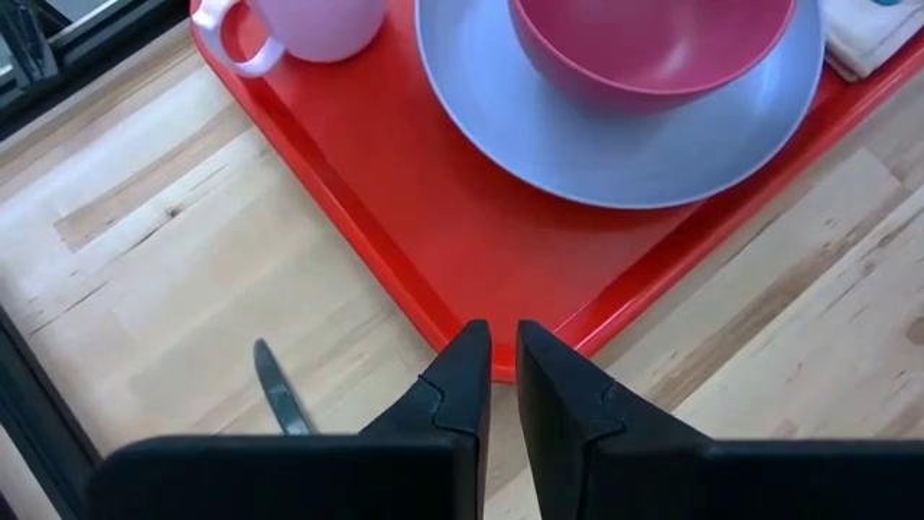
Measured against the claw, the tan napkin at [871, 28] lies right.
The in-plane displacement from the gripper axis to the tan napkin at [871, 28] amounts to 26 cm to the right and 10 cm up.
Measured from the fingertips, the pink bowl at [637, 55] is 26 cm away.
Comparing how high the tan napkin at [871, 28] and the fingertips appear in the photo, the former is higher.
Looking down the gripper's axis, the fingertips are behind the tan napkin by 24 cm.
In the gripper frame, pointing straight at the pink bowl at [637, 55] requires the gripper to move up.
